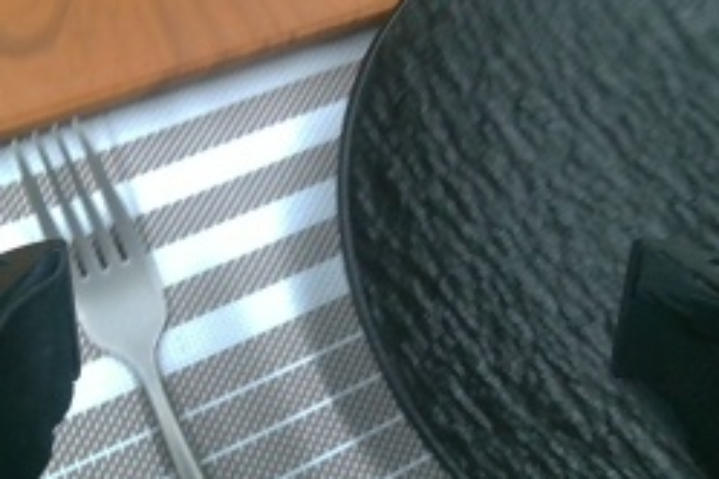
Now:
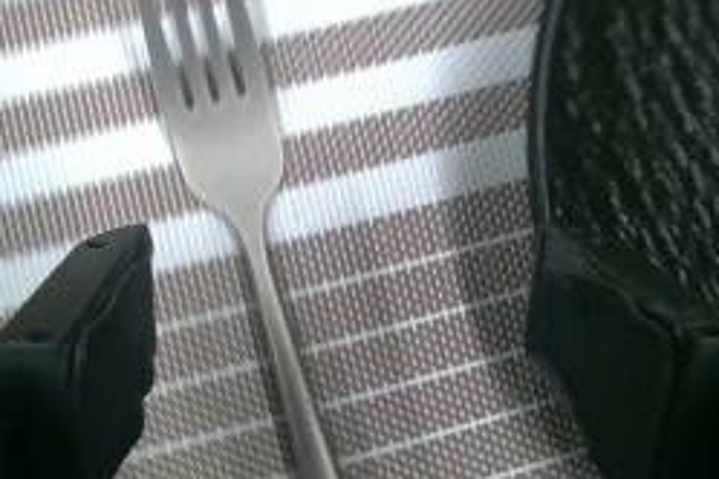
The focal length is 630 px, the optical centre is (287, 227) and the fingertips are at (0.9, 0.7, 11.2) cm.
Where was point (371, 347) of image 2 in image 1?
[260, 448]
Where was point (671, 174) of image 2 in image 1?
[460, 269]
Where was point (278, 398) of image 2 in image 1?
out of view
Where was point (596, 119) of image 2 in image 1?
[393, 237]
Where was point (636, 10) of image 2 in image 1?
[407, 155]
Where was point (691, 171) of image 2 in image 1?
[475, 264]
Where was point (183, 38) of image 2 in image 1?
[70, 223]
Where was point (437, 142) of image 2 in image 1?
[286, 272]
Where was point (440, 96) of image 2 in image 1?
[283, 236]
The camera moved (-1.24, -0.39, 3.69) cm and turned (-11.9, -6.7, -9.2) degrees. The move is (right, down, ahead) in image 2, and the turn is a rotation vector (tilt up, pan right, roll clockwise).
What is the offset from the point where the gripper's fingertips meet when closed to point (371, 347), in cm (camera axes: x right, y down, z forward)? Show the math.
In image 1: (260, 448)
Lens distortion: small
Corrected for the turn = (260, 448) rotated by (11.9, 6.7, 9.2) degrees = (310, 308)
Shift in x = 310 − 371 = -61 px
Pixels from centre = 310 − 287 = 23 px
Depth = (focal length × move right − pixels from centre × move ahead) ÷ shift = (630 × (-1.24) − 23 × 3.69) ÷ (-61) = (-781.2 − 84.87) ÷ (-61) = -866.07 ÷ (-61) = 14.2 cm
Right of the camera = (x − centre x) × depth ÷ focal length = (371 − 287) × 14.2 ÷ 630 = 1.9 cm
Down from the camera = (y − centre y) × depth ÷ focal length = (347 − 227) × 14.2 ÷ 630 = 2.7 cm
From the fingertips = (right, down, depth) − fingertips = (1.9, 2.7, 14.2) − (0.9, 0.7, 11.2) = (1.0, 2.0, 3.0) cm
Would the fingertips close on that exact spot? no
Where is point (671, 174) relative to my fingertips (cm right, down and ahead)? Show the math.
In image 1: (460, 269)
Lens distortion: small
Corrected for the turn = (460, 269) rotated by (11.9, 6.7, 9.2) degrees = (544, 172)
Shift in x = 544 − 671 = -127 px
Pixels from centre = 544 − 287 = 257 px
Depth = (focal length × move right − pixels from centre × move ahead) ÷ shift = (630 × (-1.24) − 257 × 3.69) ÷ (-127) = (-781.2 − 948.33) ÷ (-127) = -1729.53 ÷ (-127) = 13.6 cm
Right of the camera = (x − centre x) × depth ÷ focal length = (671 − 287) × 13.6 ÷ 630 = 8.3 cm
Down from the camera = (y − centre y) × depth ÷ focal length = (174 − 227) × 13.6 ÷ 630 = -1.1 cm
From the fingertips = (right, down, depth) − fingertips = (8.3, -1.1, 13.6) − (0.9, 0.7, 11.2) = (7.4, -1.8, 2.4) cm
Would the fingertips close on that exact spot? no
